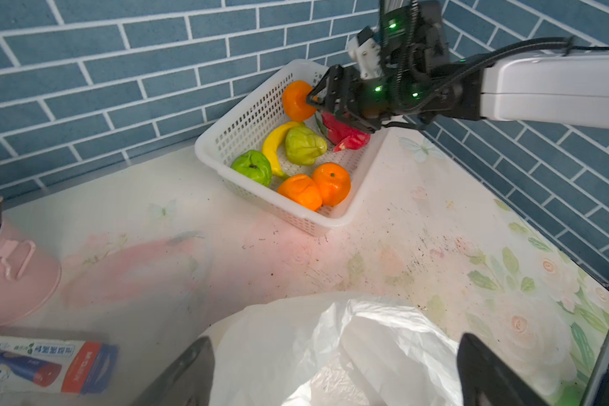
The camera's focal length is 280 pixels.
### Is the pencil box near (18, 365) lost if only the left half of the frame is kept?
no

### To move the pencil box near (18, 365) away from the middle of the image, do I slide it left or right?
left

### To reach the pink cup from the image centre, should the gripper move towards or away from the image's right edge?
away from

### To slide the pink cup toward the centre of the photo, which side of it should I push, left or right?
left

